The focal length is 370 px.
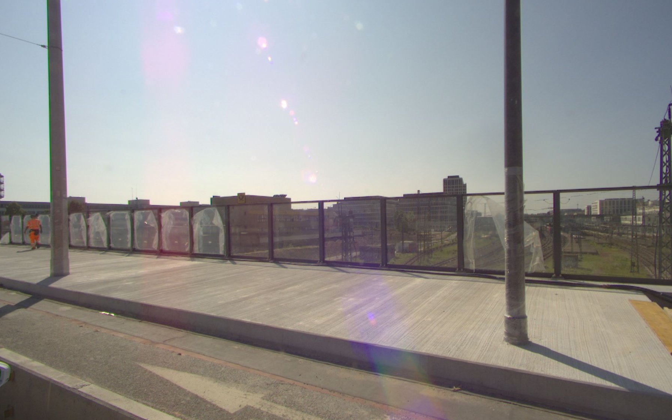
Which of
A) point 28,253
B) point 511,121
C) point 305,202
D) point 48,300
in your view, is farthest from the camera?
point 28,253

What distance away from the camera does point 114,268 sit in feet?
35.5

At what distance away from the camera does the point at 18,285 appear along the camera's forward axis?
9.33 m

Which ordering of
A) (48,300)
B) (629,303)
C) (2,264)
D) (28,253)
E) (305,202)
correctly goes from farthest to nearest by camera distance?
(28,253), (2,264), (305,202), (48,300), (629,303)

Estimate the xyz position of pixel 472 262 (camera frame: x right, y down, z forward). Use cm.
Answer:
(323, 120, 865)

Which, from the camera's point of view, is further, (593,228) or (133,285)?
(133,285)

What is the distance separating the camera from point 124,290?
7.58 meters

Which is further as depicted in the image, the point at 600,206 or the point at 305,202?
the point at 305,202

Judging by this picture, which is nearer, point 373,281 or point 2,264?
point 373,281

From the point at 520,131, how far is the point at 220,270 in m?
8.19

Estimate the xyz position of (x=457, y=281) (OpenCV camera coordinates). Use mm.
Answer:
(2554, 1450, 7670)

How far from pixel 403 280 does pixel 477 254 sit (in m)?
2.07

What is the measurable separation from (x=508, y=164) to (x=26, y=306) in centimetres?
903

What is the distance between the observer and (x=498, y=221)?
841 cm

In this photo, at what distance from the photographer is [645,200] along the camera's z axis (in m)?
7.08

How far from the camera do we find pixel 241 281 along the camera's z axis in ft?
27.4

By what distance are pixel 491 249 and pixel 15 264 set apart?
47.9 feet

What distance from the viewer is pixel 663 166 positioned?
50.7 feet

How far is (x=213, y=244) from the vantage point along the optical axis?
44.1 ft

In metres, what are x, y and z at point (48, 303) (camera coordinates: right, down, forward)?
(-5.99, 1.87, 7.62)

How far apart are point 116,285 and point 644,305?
9.82 meters

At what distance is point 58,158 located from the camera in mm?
9934

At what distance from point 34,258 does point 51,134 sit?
668cm
